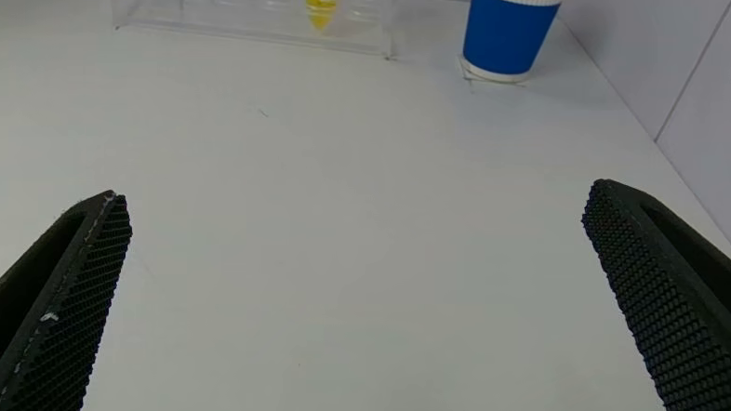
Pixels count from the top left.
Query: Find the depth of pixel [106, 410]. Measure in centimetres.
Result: 22.2 centimetres
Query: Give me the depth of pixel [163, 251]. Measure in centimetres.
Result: 29.6 centimetres
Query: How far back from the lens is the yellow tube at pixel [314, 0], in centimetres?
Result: 50.7 centimetres
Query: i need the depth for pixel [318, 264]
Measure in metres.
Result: 0.308 metres
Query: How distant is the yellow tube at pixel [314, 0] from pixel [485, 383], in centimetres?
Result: 35.8 centimetres
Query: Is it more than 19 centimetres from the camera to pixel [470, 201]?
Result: yes
